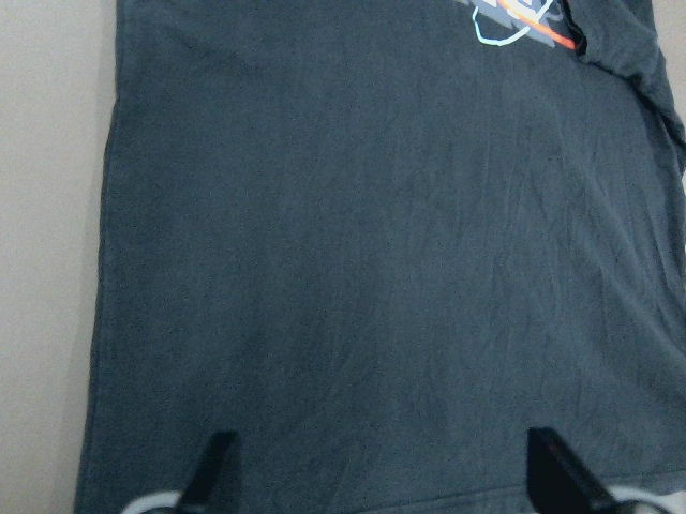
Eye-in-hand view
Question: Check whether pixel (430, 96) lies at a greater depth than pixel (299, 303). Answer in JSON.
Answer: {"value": true}

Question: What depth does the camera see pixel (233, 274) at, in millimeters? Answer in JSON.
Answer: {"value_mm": 273}

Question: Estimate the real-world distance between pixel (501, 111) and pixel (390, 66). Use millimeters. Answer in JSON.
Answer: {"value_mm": 102}

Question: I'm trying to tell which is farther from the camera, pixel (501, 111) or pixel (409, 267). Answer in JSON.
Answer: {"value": "pixel (501, 111)"}

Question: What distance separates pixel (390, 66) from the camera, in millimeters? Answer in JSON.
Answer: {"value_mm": 339}

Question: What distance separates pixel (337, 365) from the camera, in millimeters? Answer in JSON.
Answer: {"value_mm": 296}

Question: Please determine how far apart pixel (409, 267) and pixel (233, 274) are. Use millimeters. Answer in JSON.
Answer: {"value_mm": 118}

